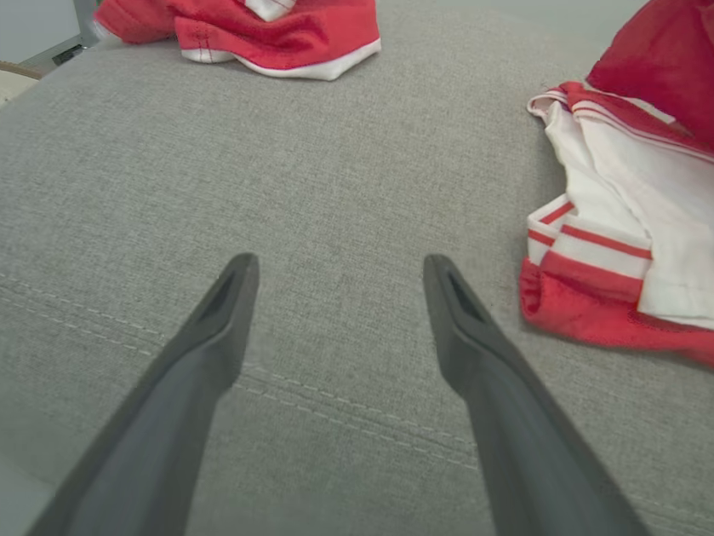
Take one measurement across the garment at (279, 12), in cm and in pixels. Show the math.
True span: about 16.9 cm
Opposite edges: (102, 1), (375, 19)
Span in the image = sqrt((375 - 102)^2 + (19 - 1)^2) = 274 px
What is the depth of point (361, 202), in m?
0.195
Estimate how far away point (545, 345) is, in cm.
17.1
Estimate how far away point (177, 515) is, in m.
0.064
